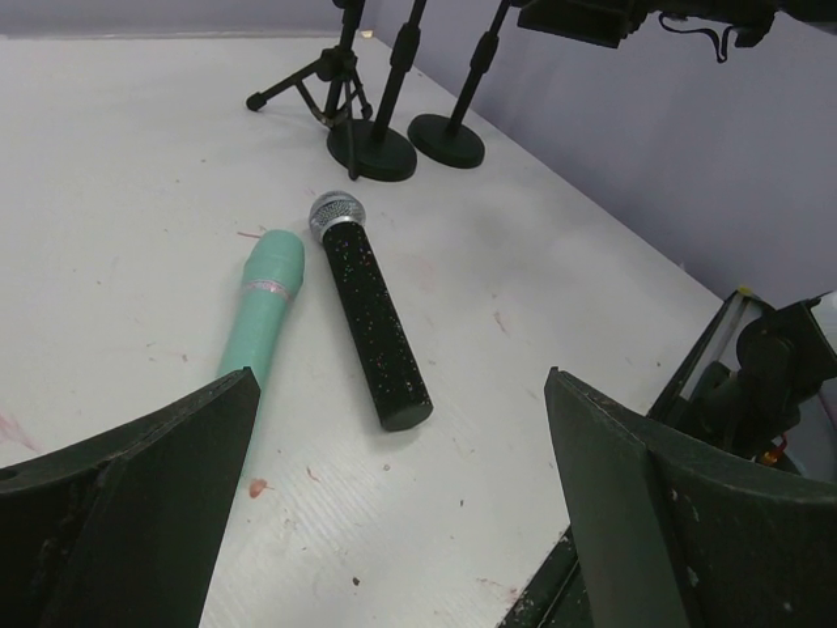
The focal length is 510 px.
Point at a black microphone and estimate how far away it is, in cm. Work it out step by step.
Pixel: (338, 215)
Endpoints: (347, 318), (391, 302)
Size in pixels = √((391 − 347)² + (318 − 302)²) = 47 px
Actual size ≈ 3.7 cm
Distance = focal length × actual size ÷ size in pixels = 510 × 3.7 ÷ 47 = 40.1 cm
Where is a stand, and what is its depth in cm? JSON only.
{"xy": [385, 156], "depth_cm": 59.5}
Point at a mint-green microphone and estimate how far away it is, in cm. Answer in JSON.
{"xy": [271, 281], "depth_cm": 37.4}
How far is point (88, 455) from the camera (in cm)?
8.5
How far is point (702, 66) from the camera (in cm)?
63.8
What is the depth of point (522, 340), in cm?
48.8
